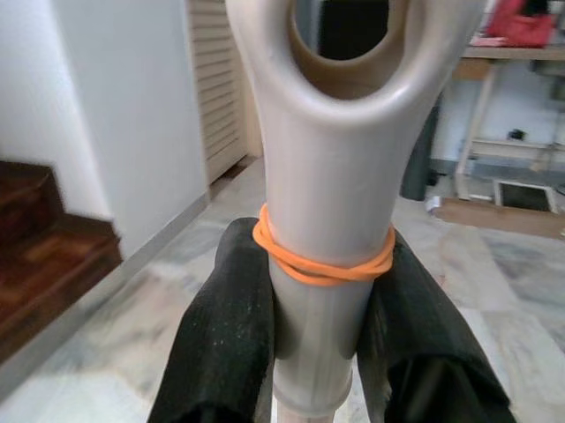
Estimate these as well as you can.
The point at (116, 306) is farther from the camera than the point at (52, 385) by 0.234 m.
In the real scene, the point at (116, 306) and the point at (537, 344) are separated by 1.236 m, point to point.
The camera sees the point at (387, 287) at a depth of 0.071 m.
